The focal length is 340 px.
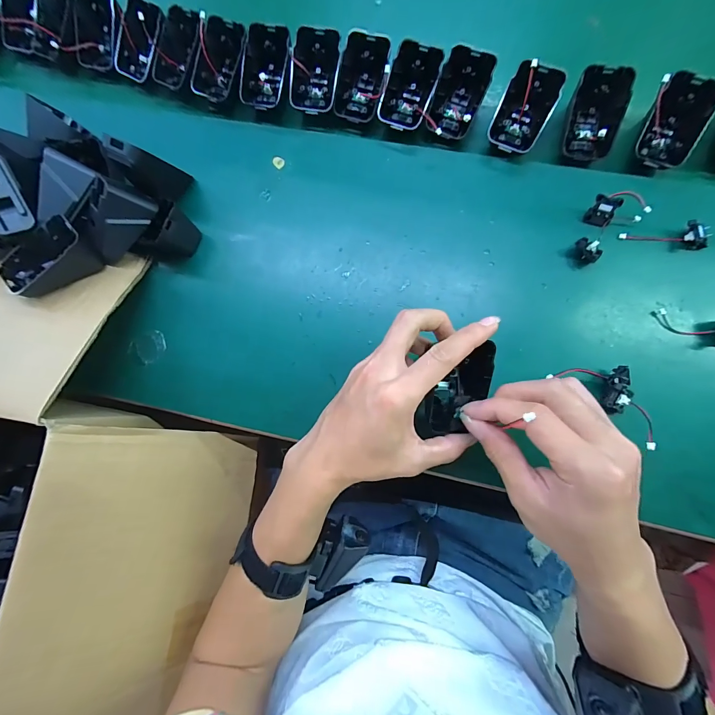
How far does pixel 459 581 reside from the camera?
0.353m

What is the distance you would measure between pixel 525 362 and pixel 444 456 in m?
0.124

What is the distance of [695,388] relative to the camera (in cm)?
29.3

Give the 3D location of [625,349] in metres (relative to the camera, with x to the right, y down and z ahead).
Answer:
(0.234, -0.007, 0.297)

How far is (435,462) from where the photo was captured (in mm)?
240

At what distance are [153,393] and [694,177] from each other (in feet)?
1.840

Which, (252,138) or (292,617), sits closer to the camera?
(292,617)

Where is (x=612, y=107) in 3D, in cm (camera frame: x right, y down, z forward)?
(23.1, -22.7, 30.8)

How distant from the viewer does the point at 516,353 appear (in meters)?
0.300

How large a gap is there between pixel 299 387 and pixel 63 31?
1.469ft

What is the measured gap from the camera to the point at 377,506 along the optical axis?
39.3 centimetres

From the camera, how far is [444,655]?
0.278 metres

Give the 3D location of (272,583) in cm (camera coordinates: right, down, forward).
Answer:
(-6.5, 17.3, 26.0)

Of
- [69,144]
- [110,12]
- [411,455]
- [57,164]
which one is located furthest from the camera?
[110,12]

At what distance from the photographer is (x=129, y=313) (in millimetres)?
326

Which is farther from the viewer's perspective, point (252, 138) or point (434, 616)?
point (252, 138)

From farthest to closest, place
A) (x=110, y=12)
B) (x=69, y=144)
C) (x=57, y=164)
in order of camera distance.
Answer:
(x=110, y=12) > (x=69, y=144) > (x=57, y=164)

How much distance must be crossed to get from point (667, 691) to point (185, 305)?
46.7 centimetres

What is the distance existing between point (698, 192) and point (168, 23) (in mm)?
540

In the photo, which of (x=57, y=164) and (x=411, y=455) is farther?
(x=57, y=164)

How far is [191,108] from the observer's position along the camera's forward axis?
36.5 centimetres

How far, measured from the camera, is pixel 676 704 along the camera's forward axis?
0.215 metres

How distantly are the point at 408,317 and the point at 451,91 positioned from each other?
10.17 inches
